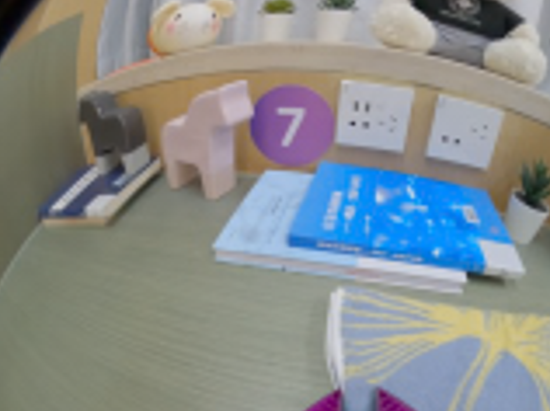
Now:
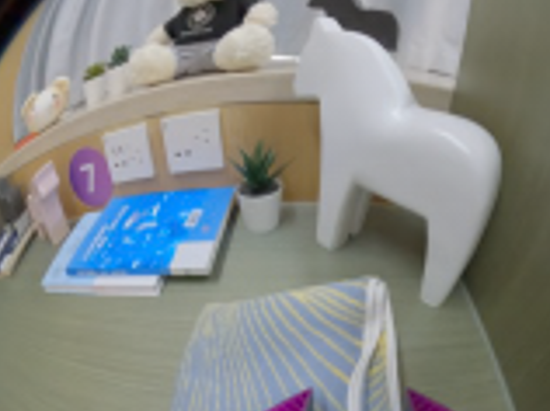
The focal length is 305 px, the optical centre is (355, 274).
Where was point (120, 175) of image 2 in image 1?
[351, 137]
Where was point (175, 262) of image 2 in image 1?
[490, 261]
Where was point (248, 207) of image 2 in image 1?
[520, 218]
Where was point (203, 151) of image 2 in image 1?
[474, 146]
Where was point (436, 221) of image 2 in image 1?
out of view
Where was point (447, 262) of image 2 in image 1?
out of view
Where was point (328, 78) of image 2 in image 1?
out of view
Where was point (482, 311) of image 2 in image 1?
out of view
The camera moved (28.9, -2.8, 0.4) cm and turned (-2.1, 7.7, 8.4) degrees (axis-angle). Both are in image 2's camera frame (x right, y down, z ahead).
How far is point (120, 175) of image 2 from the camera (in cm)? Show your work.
Same point in image 1: (351, 137)
Lens distortion: too large to triangulate
Depth by eye ≈ 34.8 cm
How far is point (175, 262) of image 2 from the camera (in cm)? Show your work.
Same point in image 1: (490, 261)
Lens distortion: too large to triangulate
Depth by eye ≈ 29.4 cm
